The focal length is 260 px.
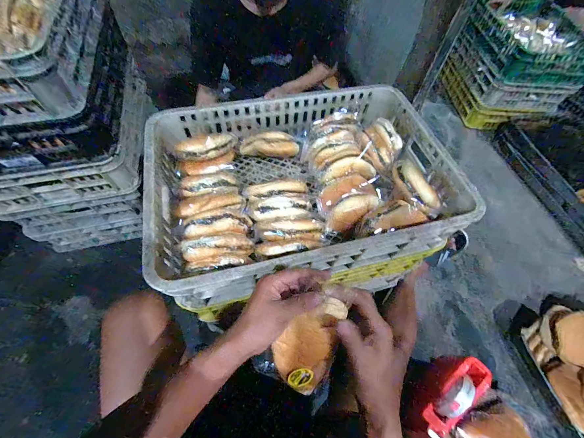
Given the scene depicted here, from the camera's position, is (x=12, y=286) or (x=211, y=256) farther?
(x=12, y=286)

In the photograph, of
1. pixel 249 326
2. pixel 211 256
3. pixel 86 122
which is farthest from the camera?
pixel 86 122

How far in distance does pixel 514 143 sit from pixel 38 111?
1809 millimetres

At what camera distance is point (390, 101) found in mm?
682

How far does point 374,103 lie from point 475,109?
43.30 inches

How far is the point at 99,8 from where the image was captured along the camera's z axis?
752mm

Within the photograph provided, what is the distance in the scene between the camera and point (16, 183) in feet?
2.251

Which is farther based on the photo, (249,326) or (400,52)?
(400,52)

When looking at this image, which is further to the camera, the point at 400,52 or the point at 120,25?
the point at 400,52

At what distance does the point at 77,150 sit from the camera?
0.665 m

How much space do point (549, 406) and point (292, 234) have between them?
928 millimetres

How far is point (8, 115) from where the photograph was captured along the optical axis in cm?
54.0

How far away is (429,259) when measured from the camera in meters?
0.871

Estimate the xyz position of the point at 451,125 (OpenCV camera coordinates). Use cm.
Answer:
(90.0, -52.3, 148.1)

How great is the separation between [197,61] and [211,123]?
425 millimetres

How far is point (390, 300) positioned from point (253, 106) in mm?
640

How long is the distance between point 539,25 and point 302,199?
180.6 cm

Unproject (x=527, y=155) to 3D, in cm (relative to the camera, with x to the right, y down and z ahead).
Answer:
(111.9, -30.0, 124.8)

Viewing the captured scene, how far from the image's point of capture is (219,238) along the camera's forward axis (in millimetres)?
475

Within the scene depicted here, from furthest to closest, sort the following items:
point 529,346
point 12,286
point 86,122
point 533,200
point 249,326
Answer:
point 533,200, point 12,286, point 529,346, point 86,122, point 249,326

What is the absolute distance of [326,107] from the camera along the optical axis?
67.5 centimetres

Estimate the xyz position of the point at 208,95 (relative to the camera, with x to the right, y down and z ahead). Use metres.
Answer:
(-0.295, -0.440, 0.938)

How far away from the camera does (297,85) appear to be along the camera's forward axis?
3.058 ft
